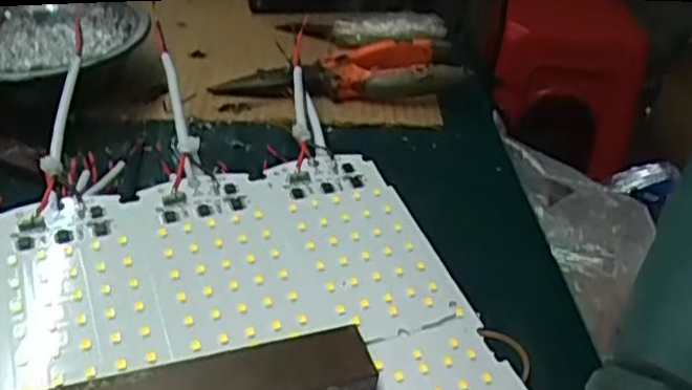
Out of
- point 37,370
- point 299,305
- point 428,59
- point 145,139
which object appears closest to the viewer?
point 37,370

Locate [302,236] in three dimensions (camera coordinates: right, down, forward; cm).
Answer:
(-1.6, 1.5, 26.6)

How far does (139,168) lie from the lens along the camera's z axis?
36.6 centimetres

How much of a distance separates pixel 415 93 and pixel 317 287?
20.4 centimetres

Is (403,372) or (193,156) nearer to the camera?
(403,372)

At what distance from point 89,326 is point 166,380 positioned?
0.04 meters

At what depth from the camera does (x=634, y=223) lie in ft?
2.09

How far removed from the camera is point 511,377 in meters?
0.23

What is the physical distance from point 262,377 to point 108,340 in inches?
2.08

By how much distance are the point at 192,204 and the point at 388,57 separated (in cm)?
20.6

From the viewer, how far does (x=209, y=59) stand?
1.532 feet

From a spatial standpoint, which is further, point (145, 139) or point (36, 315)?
point (145, 139)

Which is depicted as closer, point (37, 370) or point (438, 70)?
point (37, 370)

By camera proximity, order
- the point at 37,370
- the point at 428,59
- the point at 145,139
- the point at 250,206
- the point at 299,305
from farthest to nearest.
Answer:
the point at 428,59 > the point at 145,139 > the point at 250,206 > the point at 299,305 > the point at 37,370

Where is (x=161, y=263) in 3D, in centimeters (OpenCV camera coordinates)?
(-6.4, 2.4, 24.6)

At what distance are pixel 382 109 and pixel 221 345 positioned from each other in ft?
0.74

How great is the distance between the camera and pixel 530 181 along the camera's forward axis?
0.68 m

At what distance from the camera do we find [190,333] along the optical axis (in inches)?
9.02

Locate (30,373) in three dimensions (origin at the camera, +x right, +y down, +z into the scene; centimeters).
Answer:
(-9.4, 5.3, 21.2)

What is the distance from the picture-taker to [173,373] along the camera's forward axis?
8.11 inches

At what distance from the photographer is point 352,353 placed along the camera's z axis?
0.22m

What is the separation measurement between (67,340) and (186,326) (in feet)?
0.12

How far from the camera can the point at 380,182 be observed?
0.29 m
